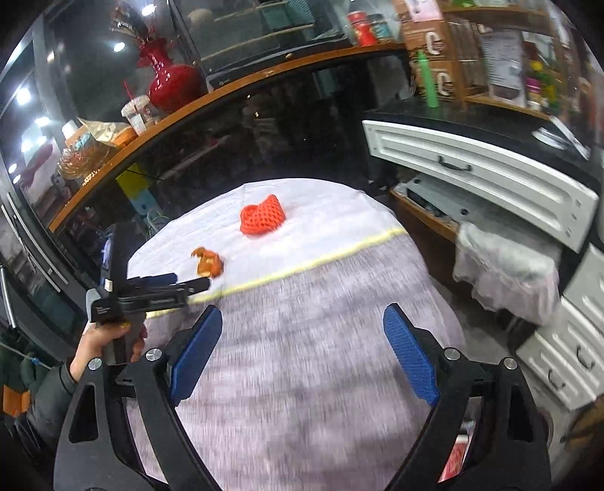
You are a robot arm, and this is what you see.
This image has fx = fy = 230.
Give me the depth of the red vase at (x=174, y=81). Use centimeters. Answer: 61.5 centimeters
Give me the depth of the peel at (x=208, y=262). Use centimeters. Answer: 35.9 centimeters
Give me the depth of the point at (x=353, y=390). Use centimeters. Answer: 16.4 centimeters
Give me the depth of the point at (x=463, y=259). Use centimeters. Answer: 57.4 centimeters
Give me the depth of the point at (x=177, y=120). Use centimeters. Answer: 52.2 centimeters
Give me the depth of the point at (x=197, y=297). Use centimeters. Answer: 32.9 centimeters
